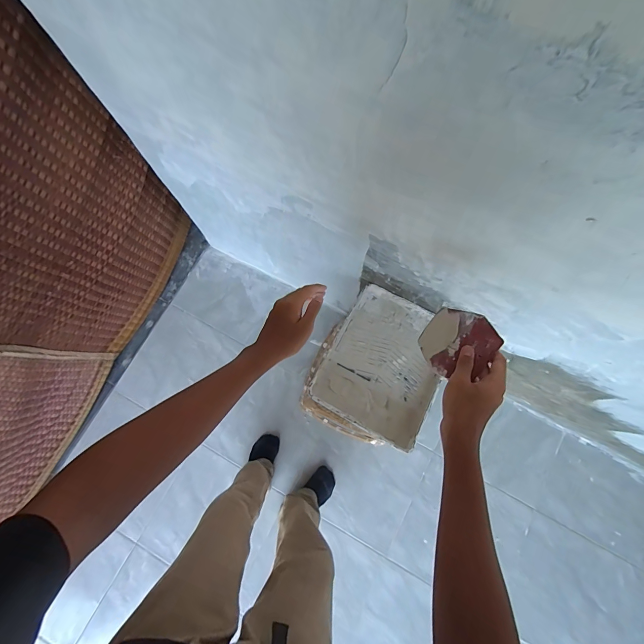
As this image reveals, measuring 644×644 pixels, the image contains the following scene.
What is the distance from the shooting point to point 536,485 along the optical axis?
3.902ft

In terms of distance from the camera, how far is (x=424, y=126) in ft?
1.25

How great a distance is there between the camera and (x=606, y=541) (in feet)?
3.77

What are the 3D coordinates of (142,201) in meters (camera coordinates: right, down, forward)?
(-0.588, -0.394, 1.094)

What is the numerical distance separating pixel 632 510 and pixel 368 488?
0.93 m

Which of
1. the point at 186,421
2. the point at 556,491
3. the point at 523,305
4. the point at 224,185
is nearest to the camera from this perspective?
the point at 186,421

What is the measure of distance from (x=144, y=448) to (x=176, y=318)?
1.10m

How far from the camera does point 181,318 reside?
4.466 ft

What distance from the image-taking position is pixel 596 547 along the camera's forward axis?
3.767ft

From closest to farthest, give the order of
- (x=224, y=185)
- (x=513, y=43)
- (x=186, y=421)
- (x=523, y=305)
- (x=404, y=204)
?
(x=513, y=43), (x=186, y=421), (x=404, y=204), (x=523, y=305), (x=224, y=185)

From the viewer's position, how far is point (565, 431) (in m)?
1.23

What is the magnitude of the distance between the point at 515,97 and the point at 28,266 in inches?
43.99

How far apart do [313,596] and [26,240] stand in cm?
105.9

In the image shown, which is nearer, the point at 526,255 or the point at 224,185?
the point at 526,255

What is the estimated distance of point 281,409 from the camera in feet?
4.15

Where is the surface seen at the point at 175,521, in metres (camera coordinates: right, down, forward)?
(-0.532, 0.727, 1.217)

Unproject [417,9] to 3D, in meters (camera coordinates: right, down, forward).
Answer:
(0.080, -0.261, 0.279)

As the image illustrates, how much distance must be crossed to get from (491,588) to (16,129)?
113.3 cm

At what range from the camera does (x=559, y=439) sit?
121.5 centimetres

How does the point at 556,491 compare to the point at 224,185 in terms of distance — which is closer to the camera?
the point at 224,185

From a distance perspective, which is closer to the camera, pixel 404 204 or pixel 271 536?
pixel 404 204

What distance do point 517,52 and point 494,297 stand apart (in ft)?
1.47

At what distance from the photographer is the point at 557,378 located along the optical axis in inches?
33.22
